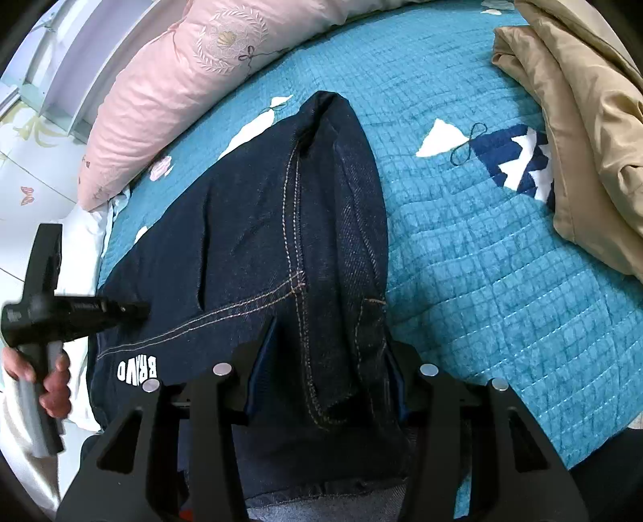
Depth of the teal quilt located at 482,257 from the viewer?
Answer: 91 millimeters
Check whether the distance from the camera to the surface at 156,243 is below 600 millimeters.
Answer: yes
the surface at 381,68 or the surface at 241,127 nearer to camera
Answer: the surface at 381,68
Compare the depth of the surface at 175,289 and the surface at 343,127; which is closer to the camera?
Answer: the surface at 343,127
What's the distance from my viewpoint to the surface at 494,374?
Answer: 72 millimeters
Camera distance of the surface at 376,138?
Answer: 141 millimeters
